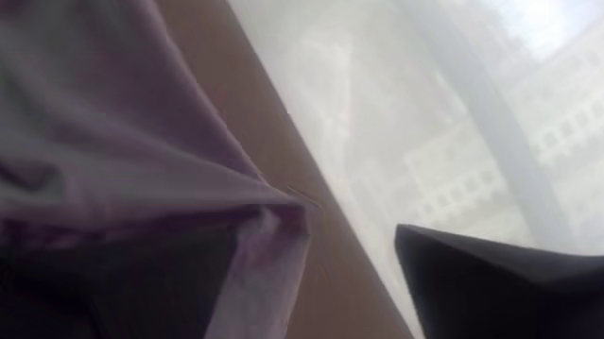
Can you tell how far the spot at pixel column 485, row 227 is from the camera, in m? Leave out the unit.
0.479

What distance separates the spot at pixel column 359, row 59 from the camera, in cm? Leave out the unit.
56.5

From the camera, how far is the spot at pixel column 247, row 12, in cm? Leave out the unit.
71.2

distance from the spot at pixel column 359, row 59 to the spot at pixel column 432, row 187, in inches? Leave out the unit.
10.5

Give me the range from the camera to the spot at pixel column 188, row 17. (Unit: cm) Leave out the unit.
37.4

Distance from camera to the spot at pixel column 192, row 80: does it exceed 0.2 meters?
Yes

